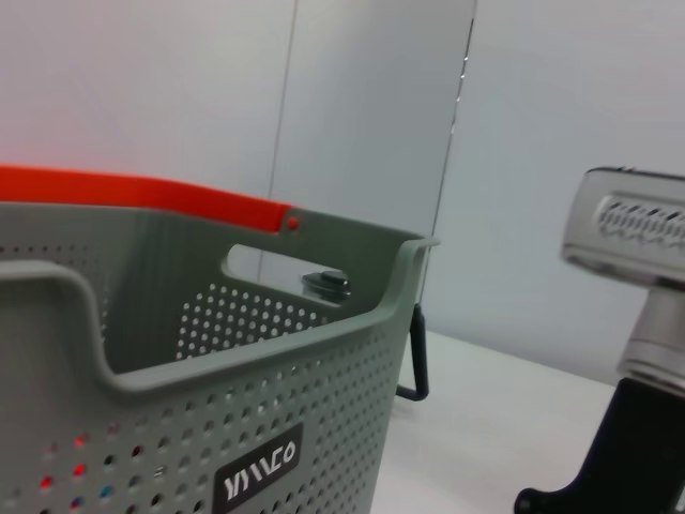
What is the Euclidean distance between point [352, 291] and point [91, 440]? Report lengths in millimetres. Answer in JSON.
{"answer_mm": 267}

What is the Euclidean distance between point [198, 192] and point [250, 470]? Report lengths in millimetres. Answer in JSON.
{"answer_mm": 288}

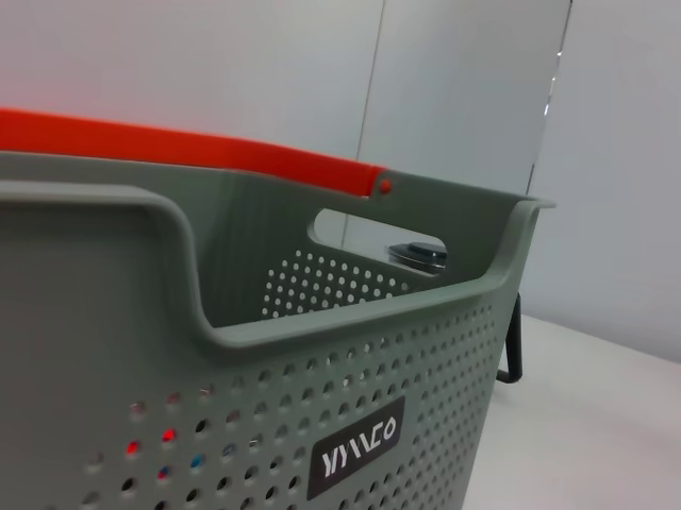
What is the Euclidean distance between point [162, 210] and point [343, 82]? Report lengths in millimetres. Answer in JSON.
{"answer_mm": 471}

What is the Euclidean distance between point [23, 351] and point [309, 481]? Report lengths in millimetres. Answer in JSON.
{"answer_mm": 116}

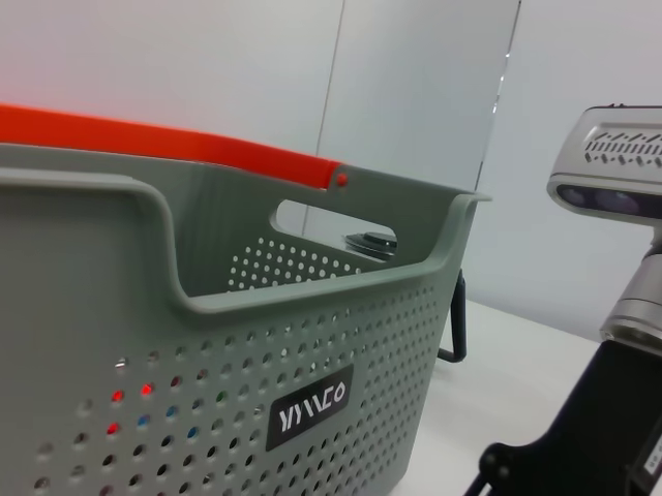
What is the Euclidean distance between point [250, 56] and point [424, 207]? Report lengths in millimetres. Answer in JSON.
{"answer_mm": 226}

What is the Euclidean distance between point [580, 282] and point [327, 42]? Report lengths in millimetres. Answer in JSON.
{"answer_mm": 522}

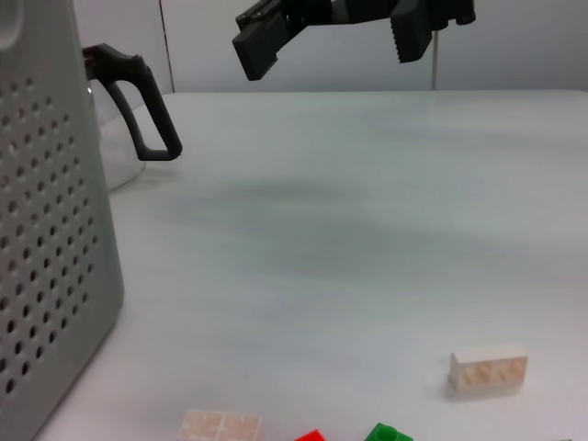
What is the Euclidean distance between point [173, 310] and point [425, 152]? Report lengths in millimetres. Answer in JSON.
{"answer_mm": 316}

What is the Euclidean distance between point [54, 204] and point [571, 370]? Report lengths in millimetres. Answer in JSON.
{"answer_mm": 244}

